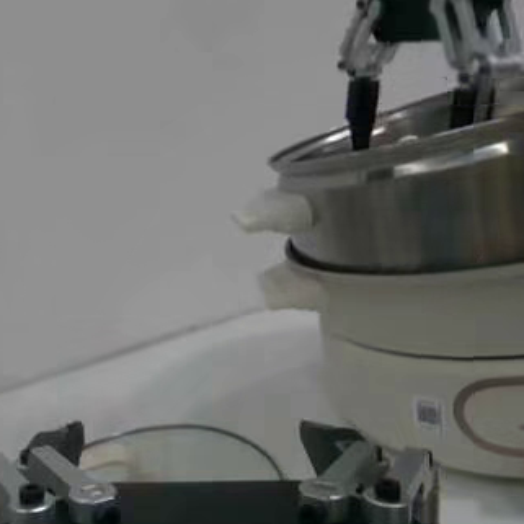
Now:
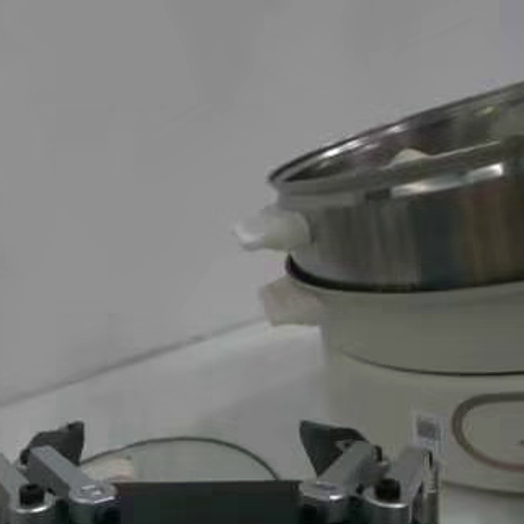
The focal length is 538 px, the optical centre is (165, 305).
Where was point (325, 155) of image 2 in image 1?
[328, 141]
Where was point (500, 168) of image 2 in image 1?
[505, 147]
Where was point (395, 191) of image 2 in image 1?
[398, 171]
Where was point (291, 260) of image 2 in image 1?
[291, 244]
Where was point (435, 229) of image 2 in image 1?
[438, 209]
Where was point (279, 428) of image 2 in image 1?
[277, 416]
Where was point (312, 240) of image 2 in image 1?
[313, 222]
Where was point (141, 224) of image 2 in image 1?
[138, 212]
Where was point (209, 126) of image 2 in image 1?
[208, 113]
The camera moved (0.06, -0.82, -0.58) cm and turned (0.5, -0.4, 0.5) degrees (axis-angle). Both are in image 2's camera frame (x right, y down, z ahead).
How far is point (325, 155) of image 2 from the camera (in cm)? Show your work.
In image 1: (328, 141)
Lens distortion: small
Without the rotation = (328, 141) rotated by (-0.5, 0.4, -0.5) degrees = (330, 144)
Disparity in y = 144 - 155 = -11 px
Pixels from centre = 144 - 305 = -161 px
Depth = (focal length × move down - pixels from centre × move ahead) / disparity = (538 × (-0.82) - (-161) × (-0.58)) / (-11) = (-441.16 - 93.38) / (-11) = -534.54 / (-11) = 48.6 cm
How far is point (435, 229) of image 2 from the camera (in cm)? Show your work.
In image 1: (438, 209)
Lens distortion: small
Without the rotation = (438, 209) rotated by (-0.5, 0.4, -0.5) degrees = (441, 211)
Disparity in y = 211 - 229 = -18 px
Pixels from centre = 211 - 305 = -94 px
Depth = (focal length × move down - pixels from centre × move ahead) / disparity = (538 × (-0.82) - (-94) × (-0.58)) / (-18) = (-441.16 - 54.52) / (-18) = -495.68 / (-18) = 27.5 cm
